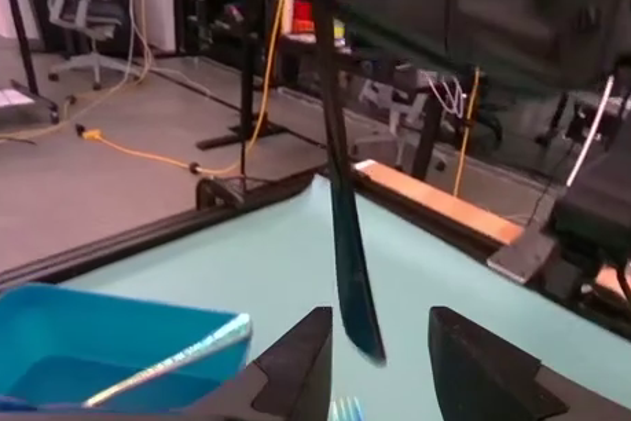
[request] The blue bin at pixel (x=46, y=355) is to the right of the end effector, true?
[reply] No.
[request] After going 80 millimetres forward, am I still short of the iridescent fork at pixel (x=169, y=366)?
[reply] Yes.
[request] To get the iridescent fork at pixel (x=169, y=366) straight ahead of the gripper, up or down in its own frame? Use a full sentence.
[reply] In the gripper's own frame, pointing straight at the iridescent fork at pixel (x=169, y=366) requires the gripper to move down.
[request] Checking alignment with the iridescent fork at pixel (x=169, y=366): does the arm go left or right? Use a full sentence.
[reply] With respect to the fingers, the iridescent fork at pixel (x=169, y=366) is located on the left.
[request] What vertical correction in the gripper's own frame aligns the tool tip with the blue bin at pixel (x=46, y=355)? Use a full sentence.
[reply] The gripper's vertical error to the blue bin at pixel (x=46, y=355), expressed in its own frame, is 150 millimetres down.
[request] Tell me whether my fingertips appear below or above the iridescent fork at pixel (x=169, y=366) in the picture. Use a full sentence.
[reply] The fingertips appear above the iridescent fork at pixel (x=169, y=366) in the picture.
